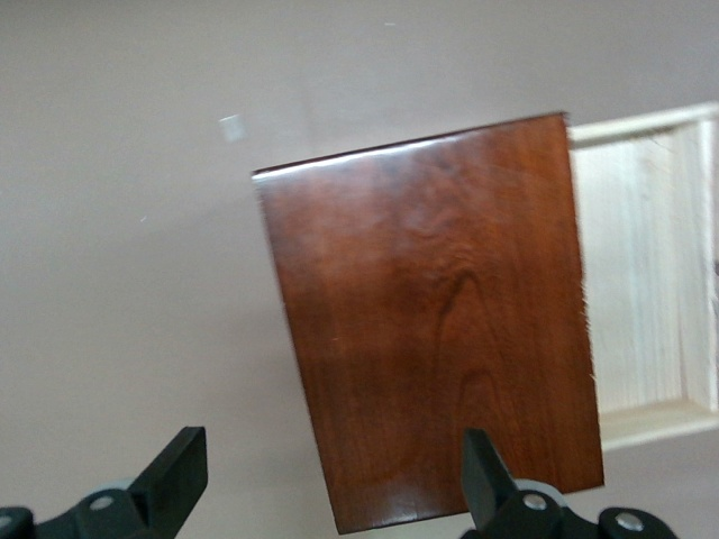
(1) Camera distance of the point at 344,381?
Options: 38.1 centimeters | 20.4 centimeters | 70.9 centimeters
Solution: 38.1 centimeters
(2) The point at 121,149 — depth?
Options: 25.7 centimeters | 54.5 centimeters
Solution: 54.5 centimeters
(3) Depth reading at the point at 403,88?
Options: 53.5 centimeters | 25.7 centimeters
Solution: 53.5 centimeters
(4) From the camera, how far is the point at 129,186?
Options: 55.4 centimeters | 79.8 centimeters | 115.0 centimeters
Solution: 55.4 centimeters
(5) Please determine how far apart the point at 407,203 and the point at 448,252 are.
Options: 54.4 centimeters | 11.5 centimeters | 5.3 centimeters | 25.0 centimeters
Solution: 5.3 centimeters
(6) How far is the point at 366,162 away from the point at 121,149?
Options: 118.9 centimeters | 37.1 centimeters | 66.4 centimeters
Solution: 37.1 centimeters
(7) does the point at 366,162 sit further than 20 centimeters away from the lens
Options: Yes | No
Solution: Yes
